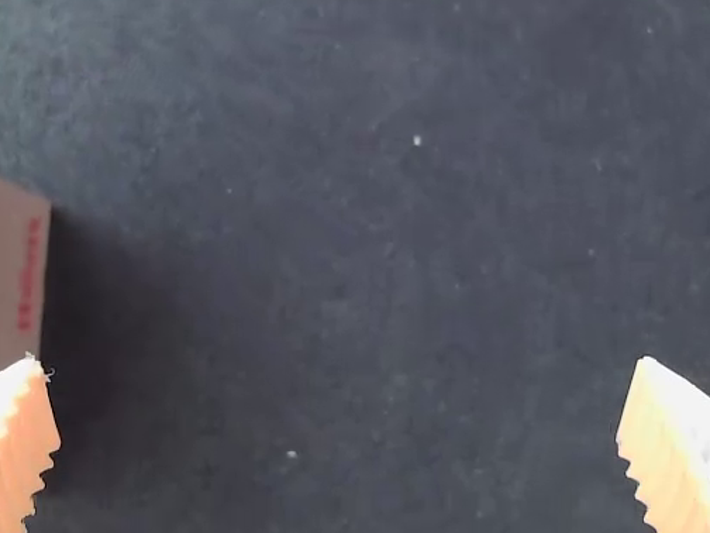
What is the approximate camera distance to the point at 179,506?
28.6 centimetres

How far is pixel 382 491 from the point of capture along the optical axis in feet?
0.934

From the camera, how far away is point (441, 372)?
29.0 centimetres

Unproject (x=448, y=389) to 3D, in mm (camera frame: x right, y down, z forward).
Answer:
(35, 46, 289)

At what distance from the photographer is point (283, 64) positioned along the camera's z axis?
307 millimetres

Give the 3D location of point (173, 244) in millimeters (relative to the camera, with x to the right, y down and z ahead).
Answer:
(-71, -9, 299)

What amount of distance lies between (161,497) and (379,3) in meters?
0.220

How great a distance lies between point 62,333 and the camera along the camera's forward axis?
0.296 meters

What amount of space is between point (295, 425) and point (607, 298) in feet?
0.429

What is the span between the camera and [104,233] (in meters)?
0.301

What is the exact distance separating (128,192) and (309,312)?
0.088m

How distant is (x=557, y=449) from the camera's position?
0.284 m

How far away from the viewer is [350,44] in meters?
0.307

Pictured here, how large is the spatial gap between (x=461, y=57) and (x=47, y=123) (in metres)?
0.178

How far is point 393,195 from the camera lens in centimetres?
29.9

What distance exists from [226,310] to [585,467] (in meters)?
0.153

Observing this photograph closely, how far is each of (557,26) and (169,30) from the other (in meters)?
0.165

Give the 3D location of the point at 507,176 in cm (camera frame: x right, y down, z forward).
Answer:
(6.0, -3.5, 29.8)
